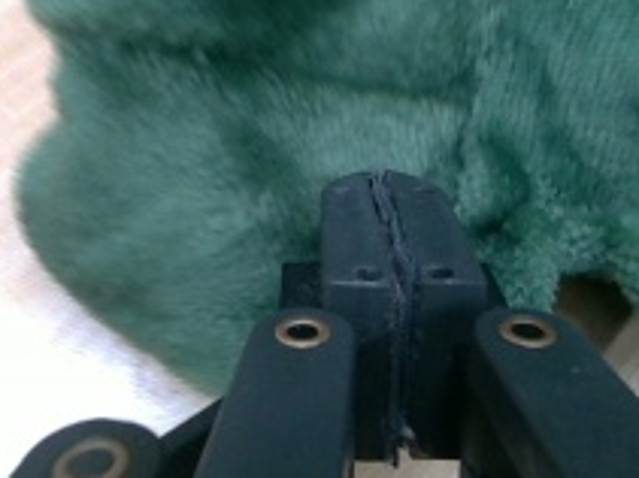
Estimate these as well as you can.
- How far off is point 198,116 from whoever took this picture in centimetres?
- 10 centimetres.
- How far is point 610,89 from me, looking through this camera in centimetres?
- Around 12 centimetres.
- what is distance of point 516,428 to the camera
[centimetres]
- Its depth is about 6 centimetres.
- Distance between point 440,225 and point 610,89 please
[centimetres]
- About 6 centimetres.
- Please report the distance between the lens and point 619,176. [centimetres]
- Its depth is about 10 centimetres.
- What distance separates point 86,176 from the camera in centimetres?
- About 10 centimetres from the camera.
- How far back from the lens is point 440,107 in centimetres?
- Somewhere near 10 centimetres.
